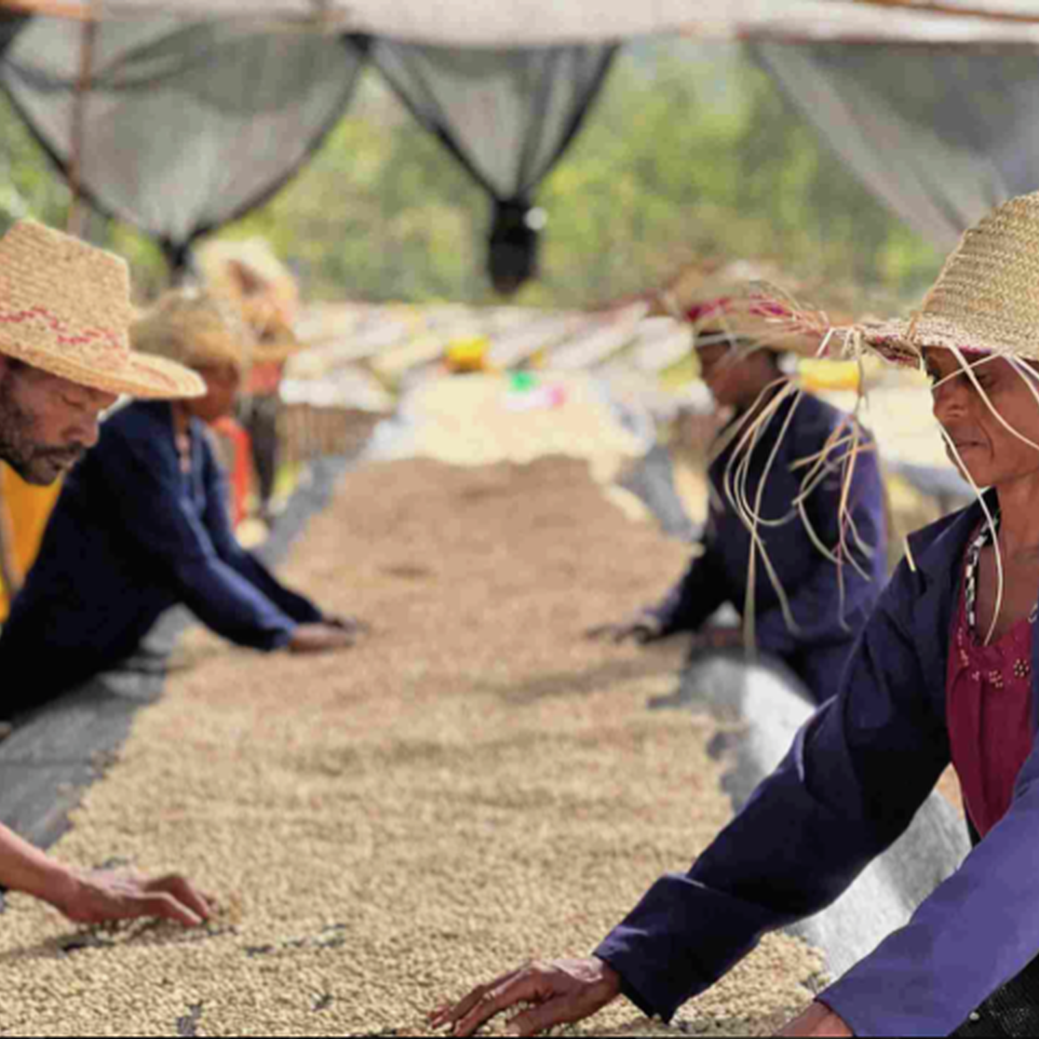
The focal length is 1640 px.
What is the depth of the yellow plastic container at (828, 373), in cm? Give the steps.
Edges: (796, 374), (860, 375)
Actual span ≈ 22.0 cm
Apparent span = √((860 − 796)² + (375 − 374)²) = 64 px
Distance from the camera = focal length × actual span / apparent span = 1640 × 22.0 / 64 = 563.8 cm
